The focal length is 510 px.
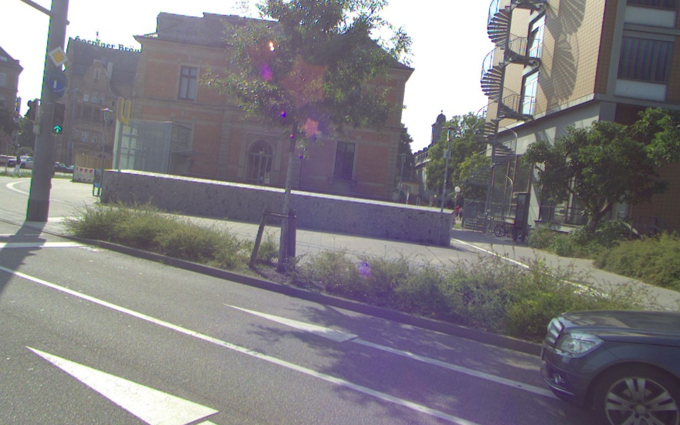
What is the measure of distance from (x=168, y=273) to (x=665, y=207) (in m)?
25.9

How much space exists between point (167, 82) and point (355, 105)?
32782 mm

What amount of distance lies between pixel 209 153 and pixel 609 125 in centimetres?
2610

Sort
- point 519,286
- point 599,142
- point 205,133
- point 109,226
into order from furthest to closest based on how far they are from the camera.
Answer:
1. point 205,133
2. point 599,142
3. point 109,226
4. point 519,286

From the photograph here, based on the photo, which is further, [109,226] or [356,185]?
[356,185]

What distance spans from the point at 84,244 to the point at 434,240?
41.0 ft

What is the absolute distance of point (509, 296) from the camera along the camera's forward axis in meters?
7.53

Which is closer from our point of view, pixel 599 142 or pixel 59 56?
pixel 59 56

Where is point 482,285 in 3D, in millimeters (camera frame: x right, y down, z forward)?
(2165, 1068, 7932)

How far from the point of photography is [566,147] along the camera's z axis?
24.9 metres

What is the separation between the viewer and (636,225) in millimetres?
28108

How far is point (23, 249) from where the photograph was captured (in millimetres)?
9165

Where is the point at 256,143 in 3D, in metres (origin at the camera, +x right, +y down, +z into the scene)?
(-6.19, -4.90, 37.38)

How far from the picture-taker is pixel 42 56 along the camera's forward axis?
1308cm

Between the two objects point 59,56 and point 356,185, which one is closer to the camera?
point 59,56

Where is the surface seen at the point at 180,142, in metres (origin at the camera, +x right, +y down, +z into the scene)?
(-9.53, -3.99, 29.95)

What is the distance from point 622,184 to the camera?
2198cm

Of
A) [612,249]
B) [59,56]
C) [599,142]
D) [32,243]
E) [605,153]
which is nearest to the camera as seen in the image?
[32,243]

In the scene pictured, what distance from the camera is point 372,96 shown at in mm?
8259

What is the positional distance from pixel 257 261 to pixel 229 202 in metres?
10.3

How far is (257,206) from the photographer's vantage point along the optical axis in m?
20.3

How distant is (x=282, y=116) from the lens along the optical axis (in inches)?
363

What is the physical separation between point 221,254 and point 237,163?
2826 cm
